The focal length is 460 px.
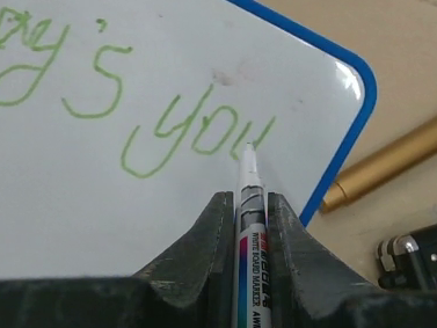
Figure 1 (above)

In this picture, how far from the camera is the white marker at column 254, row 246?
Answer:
0.118 m
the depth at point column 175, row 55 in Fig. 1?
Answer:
0.214 m
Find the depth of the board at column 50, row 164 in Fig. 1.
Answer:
0.219 m
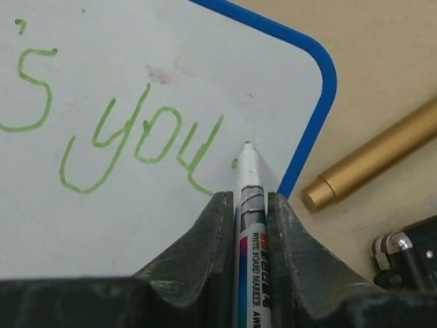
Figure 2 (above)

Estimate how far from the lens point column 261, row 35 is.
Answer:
0.185 m
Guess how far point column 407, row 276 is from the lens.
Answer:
0.347 m
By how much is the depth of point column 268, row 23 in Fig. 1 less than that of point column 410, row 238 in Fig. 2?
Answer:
0.143 m
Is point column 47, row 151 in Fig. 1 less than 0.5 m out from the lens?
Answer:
yes
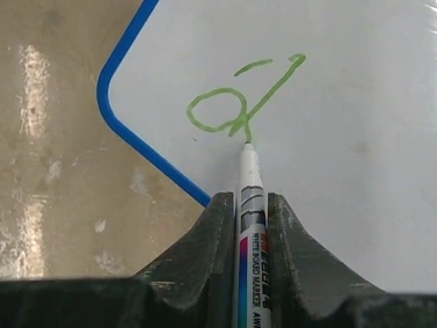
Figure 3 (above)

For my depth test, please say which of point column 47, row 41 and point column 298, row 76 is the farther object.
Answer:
point column 47, row 41
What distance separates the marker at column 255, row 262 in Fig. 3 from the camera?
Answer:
0.115 m
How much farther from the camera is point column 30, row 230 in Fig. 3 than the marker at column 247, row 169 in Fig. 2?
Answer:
0.215 m
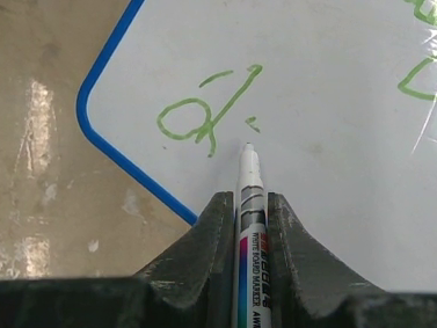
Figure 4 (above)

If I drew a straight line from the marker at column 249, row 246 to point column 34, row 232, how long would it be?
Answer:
0.324 m
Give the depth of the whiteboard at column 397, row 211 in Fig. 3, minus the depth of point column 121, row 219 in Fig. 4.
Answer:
-0.238 m
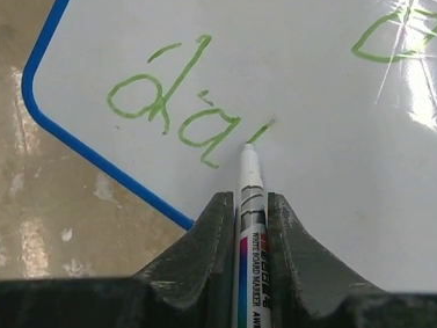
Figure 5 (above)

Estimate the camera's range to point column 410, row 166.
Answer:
0.165 m
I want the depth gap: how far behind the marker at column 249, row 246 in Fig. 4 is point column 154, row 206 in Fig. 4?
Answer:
0.294 m
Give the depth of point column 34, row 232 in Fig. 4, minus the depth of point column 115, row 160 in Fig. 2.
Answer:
0.197 m
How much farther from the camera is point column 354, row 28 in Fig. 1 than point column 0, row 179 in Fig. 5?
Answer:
0.108 m
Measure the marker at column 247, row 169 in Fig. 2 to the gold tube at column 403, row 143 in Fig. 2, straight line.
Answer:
0.289 m
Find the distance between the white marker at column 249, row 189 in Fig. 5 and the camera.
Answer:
0.150 m
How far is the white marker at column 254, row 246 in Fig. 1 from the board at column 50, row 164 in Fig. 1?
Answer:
0.135 m
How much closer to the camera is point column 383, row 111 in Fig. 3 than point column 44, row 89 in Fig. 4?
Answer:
0.258 m
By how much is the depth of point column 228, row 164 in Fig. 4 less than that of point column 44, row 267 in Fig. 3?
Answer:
0.171 m
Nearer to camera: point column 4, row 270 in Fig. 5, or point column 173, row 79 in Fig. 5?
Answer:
point column 173, row 79 in Fig. 5
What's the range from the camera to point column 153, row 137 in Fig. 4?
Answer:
0.219 m
